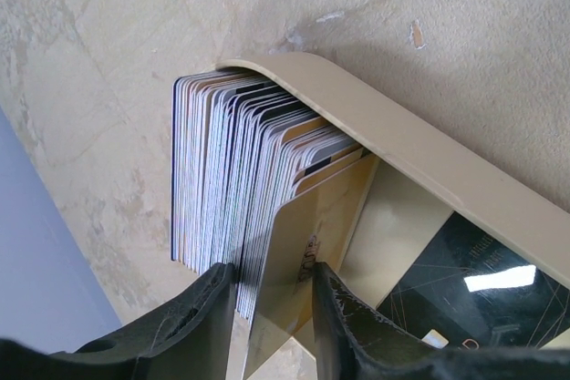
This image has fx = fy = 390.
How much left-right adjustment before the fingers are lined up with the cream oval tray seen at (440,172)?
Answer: I'd say 5 cm to the right.
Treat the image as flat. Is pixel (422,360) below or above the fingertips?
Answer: Pixel (422,360) appears below the fingertips in the image.
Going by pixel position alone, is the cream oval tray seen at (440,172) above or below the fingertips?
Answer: In the photo, the cream oval tray seen at (440,172) is above the fingertips.
